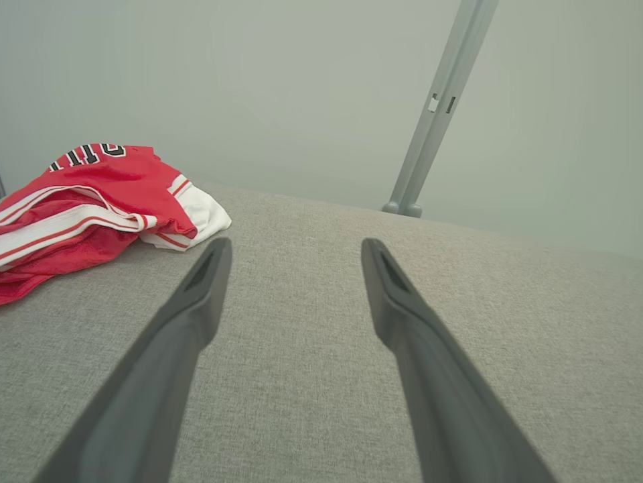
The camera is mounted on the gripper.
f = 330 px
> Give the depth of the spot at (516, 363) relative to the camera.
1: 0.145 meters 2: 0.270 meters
2
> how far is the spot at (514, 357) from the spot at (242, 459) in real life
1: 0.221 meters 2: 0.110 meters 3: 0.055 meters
1
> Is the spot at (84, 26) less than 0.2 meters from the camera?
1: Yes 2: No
2
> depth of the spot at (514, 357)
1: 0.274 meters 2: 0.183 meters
1
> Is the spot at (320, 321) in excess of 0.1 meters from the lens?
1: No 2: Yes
2
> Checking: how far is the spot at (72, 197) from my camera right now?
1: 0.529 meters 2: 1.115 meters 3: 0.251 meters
3
